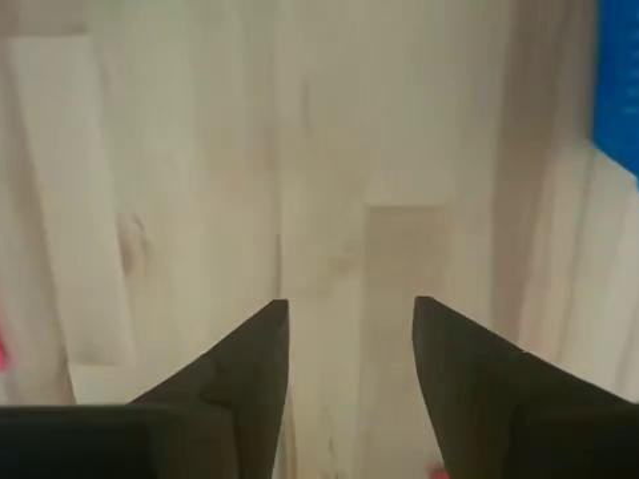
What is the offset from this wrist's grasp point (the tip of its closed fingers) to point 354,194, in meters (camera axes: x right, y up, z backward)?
(0.010, 0.043, -0.122)

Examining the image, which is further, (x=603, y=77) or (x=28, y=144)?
(x=28, y=144)

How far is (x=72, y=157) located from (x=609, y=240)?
295mm

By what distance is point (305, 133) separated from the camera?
0.222 metres

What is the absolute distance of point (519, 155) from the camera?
223mm

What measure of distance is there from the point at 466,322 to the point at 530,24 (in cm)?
18.0

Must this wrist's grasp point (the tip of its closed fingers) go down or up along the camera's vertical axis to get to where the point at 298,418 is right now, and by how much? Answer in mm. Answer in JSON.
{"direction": "down", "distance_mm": 97}

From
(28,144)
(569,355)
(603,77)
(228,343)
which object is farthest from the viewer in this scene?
(569,355)

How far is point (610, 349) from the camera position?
0.844 ft

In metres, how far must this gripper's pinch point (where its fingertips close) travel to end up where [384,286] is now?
0.142

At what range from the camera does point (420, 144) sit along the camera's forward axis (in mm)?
223

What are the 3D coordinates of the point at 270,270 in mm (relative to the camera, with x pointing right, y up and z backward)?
(-28, -18, -246)

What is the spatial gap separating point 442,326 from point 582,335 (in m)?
0.216

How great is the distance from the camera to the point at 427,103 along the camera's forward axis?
216mm

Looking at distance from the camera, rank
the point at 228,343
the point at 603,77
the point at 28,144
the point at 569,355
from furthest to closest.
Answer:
the point at 569,355 → the point at 28,144 → the point at 603,77 → the point at 228,343

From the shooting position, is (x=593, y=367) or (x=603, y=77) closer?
(x=603, y=77)

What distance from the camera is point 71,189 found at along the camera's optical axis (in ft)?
0.768

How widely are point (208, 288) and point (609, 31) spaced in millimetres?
236

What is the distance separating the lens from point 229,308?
25.4 cm

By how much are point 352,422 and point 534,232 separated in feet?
0.528

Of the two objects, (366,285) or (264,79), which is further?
(366,285)

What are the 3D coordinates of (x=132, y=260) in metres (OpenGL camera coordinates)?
(-0.108, -0.012, -0.246)

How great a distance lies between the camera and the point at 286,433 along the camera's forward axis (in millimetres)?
281

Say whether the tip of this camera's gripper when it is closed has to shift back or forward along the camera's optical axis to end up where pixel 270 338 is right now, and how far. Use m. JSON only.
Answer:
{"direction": "back", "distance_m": 0.030}

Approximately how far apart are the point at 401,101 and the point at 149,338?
0.200m

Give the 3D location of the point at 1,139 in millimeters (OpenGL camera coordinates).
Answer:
(-170, 54, -226)

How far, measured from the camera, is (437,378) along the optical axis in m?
0.089
